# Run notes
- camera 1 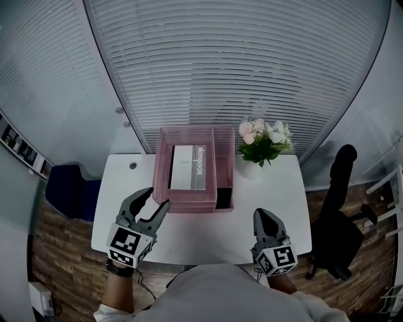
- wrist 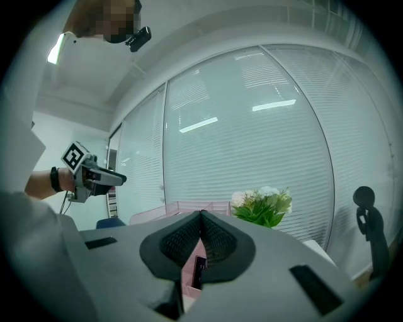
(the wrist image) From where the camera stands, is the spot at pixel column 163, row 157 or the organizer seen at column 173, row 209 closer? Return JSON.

{"value": "organizer seen at column 173, row 209"}

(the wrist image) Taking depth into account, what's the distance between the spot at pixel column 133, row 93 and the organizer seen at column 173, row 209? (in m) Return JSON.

{"value_m": 2.275}

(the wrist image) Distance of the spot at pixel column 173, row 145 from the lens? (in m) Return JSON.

{"value_m": 0.701}

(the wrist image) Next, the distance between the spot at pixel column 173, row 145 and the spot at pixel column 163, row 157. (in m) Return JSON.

{"value_m": 0.131}

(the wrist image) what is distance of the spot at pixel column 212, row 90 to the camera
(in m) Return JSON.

{"value_m": 0.626}

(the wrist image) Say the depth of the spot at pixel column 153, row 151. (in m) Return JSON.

{"value_m": 0.808}

